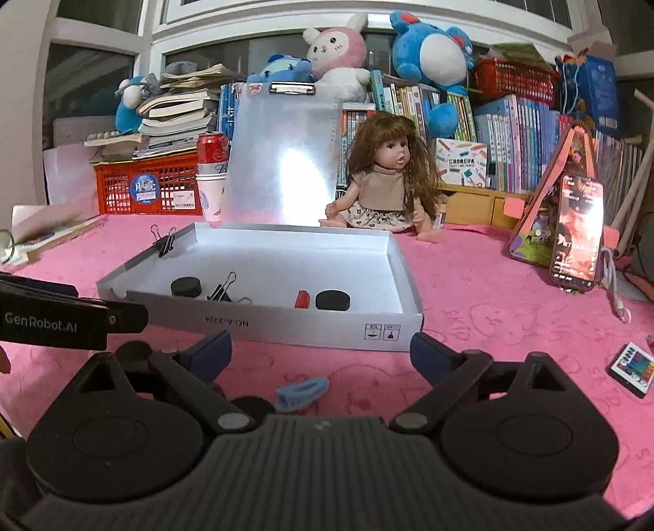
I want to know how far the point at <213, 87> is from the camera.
0.575m
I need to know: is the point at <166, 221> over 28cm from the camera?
yes
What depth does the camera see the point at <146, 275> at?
0.319m
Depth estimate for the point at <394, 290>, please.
0.323m
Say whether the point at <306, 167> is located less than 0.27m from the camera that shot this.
no
